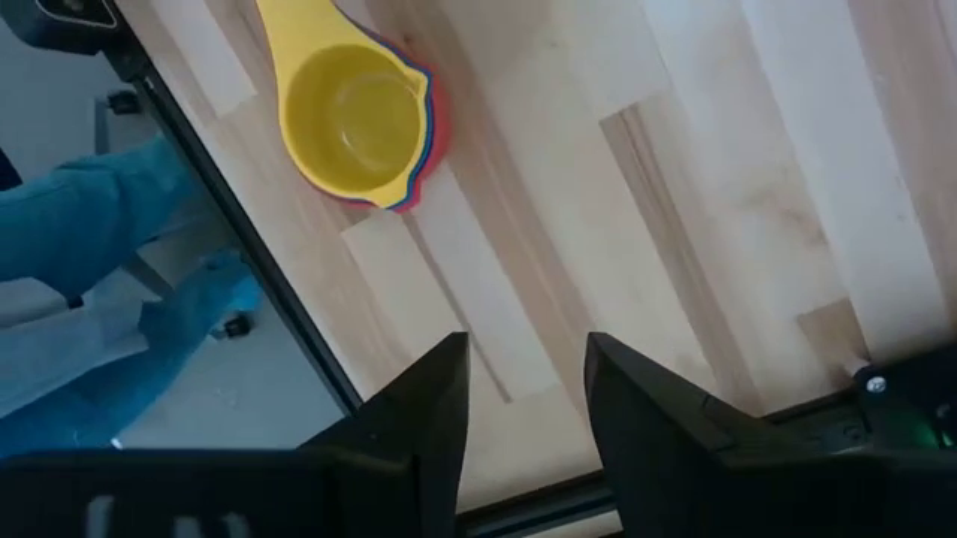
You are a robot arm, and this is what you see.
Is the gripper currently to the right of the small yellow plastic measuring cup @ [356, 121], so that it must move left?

yes

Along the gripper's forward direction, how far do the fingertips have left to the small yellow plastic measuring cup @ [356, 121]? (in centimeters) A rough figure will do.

19

